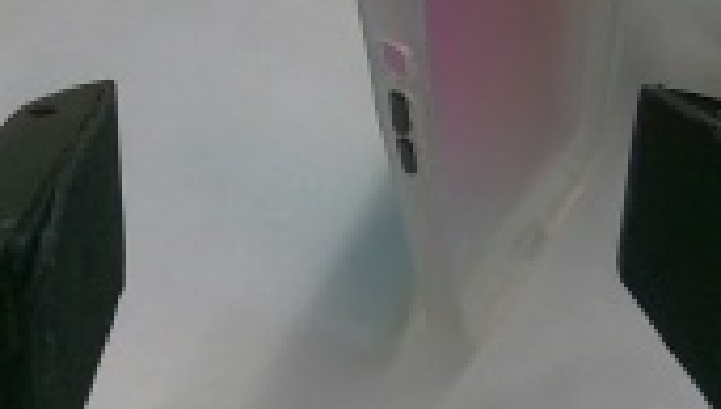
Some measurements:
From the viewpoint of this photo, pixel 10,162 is 8.1 cm away.
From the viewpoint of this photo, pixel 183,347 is 21.9 cm away.
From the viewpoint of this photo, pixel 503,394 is 25.6 cm away.
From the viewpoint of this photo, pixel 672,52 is 37.4 cm away.
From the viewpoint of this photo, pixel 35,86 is 23.4 cm away.
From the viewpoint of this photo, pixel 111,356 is 21.0 cm away.
